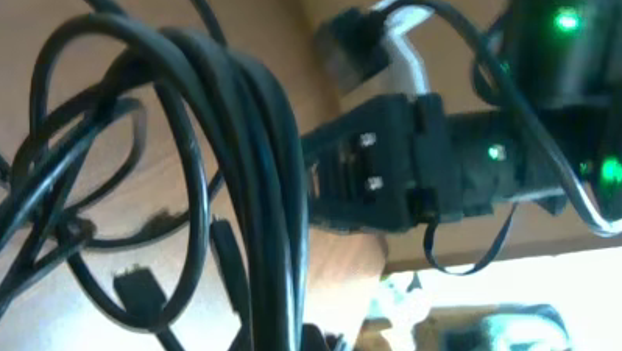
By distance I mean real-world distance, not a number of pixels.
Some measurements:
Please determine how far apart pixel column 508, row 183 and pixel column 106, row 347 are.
12.0 inches.
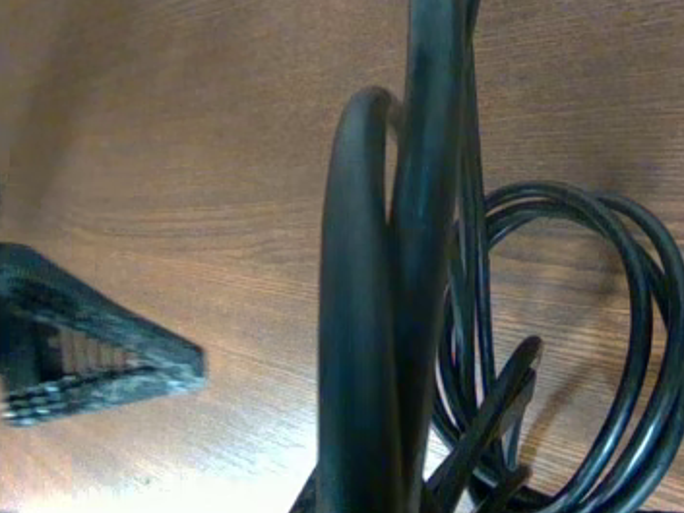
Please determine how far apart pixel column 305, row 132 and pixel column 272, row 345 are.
5.1 inches.
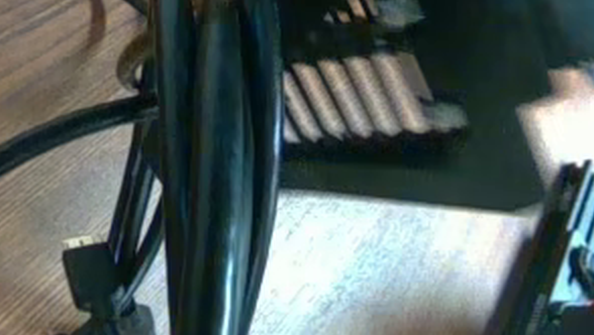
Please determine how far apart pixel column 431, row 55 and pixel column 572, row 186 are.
20.1 inches.
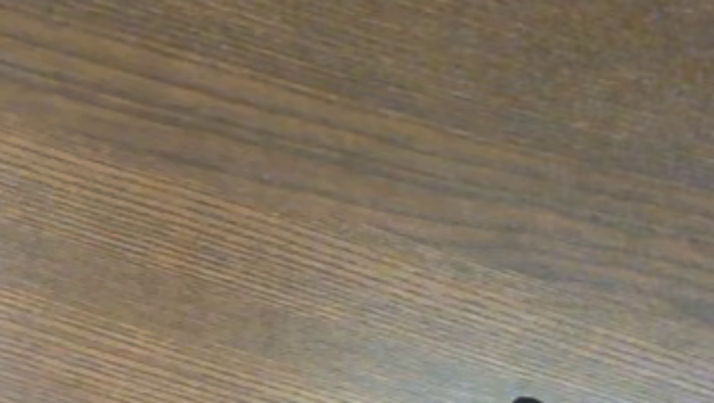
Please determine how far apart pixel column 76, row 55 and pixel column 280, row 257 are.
3.3 inches.
